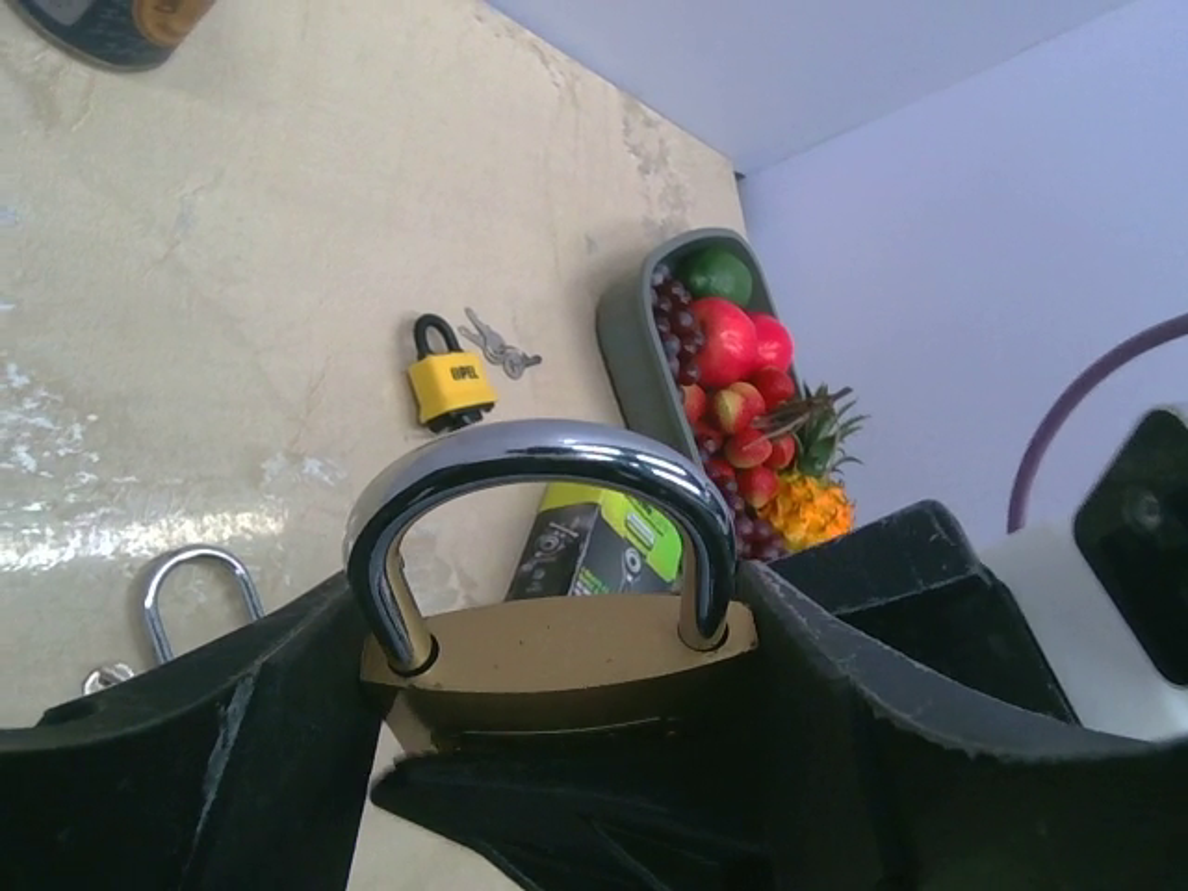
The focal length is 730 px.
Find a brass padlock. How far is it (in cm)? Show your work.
Location: (600, 663)
Edge pixels: (355, 593), (735, 562)
Apparent span = √((735 - 355)² + (593 - 562)²) = 381 px
Actual span ≈ 5.3 cm
Depth = focal length × actual span / apparent span = 730 × 5.3 / 381 = 10.2 cm
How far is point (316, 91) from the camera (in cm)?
40.9
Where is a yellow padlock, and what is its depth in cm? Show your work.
Location: (451, 388)
Edge pixels: (411, 378), (482, 363)
Apparent span = √((482 - 411)² + (378 - 363)²) = 73 px
Actual span ≈ 4.4 cm
Depth = focal length × actual span / apparent span = 730 × 4.4 / 73 = 44.0 cm
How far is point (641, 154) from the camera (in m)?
0.708
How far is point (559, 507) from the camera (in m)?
0.477
